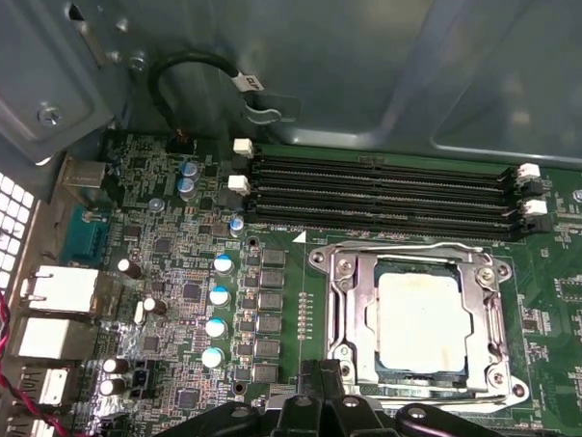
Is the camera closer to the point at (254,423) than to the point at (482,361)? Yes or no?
yes
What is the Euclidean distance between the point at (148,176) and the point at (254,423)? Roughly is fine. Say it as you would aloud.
one hundred forty-three millimetres
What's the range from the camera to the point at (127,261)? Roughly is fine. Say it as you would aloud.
one hundred seventy-one millimetres
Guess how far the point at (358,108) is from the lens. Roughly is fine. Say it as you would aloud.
one hundred eighty-six millimetres
